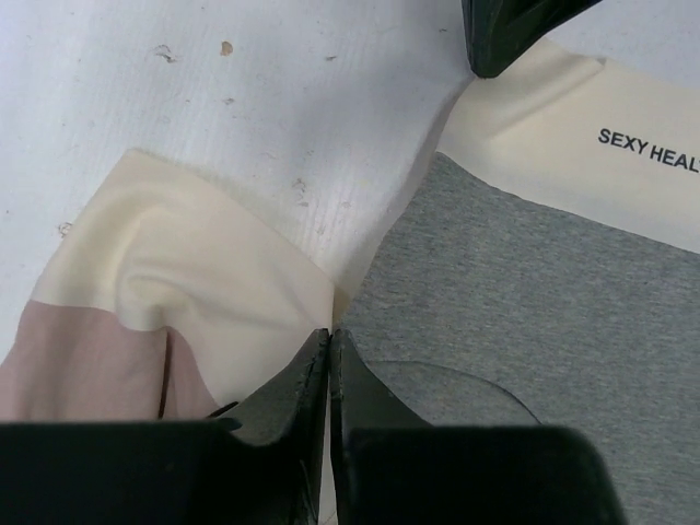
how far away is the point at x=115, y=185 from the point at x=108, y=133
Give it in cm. About 2.4 centimetres, straight-line.
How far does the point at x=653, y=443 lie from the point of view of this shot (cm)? Somewhere near 20.0 centimetres.
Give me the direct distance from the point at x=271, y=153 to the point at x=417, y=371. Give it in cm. Somewhere around 11.8 centimetres.
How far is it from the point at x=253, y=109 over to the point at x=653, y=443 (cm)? My estimate is 24.3 centimetres.
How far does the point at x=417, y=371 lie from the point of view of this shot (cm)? Roughly 19.3 centimetres from the viewpoint.
